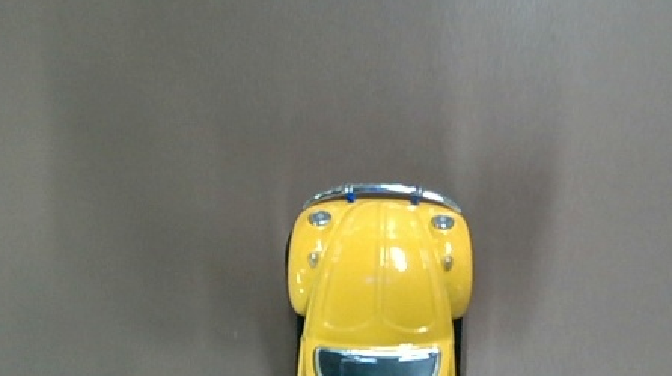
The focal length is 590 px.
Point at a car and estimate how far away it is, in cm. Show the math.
Location: (378, 253)
Endpoints: (297, 372), (457, 372)
Apparent size = 457 - 297 = 160 px
Physical size ≈ 3.8 cm
Depth = focal length × physical size / apparent size = 590 × 3.8 / 160 = 14.0 cm
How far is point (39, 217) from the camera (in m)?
0.153
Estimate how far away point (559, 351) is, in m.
0.162
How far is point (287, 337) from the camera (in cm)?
15.9
